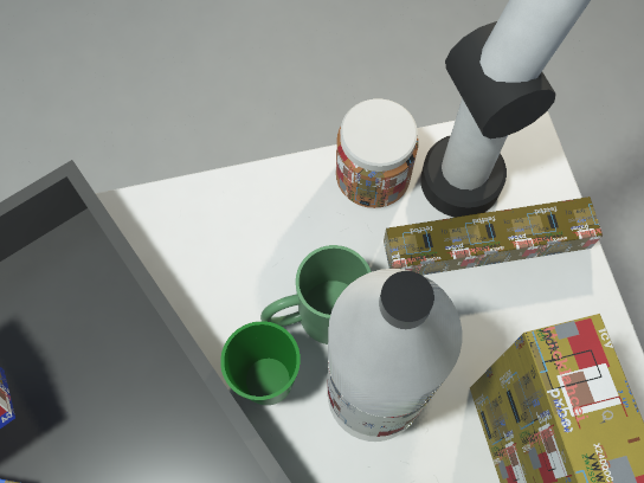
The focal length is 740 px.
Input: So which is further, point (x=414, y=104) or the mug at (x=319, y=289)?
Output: point (x=414, y=104)
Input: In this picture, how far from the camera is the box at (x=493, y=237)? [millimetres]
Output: 724
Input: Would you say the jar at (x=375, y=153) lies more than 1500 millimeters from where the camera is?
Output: no
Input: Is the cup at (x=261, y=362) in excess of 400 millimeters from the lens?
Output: yes
